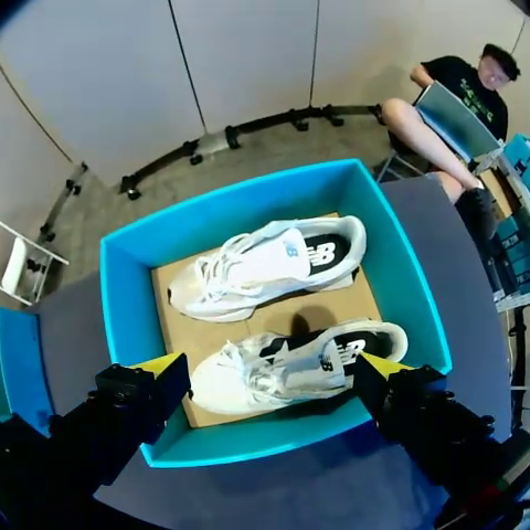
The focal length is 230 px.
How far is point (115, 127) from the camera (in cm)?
94.4
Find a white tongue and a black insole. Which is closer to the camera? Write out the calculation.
White tongue: at (281, 258), depth ≈ 27.7 cm
Black insole: at (327, 248), depth ≈ 33.2 cm
Compare the depths: 27.7 < 33.2
Closer to the camera: white tongue
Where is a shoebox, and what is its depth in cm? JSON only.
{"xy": [197, 225], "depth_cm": 30.9}
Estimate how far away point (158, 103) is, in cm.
97.3
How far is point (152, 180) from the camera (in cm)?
141.5
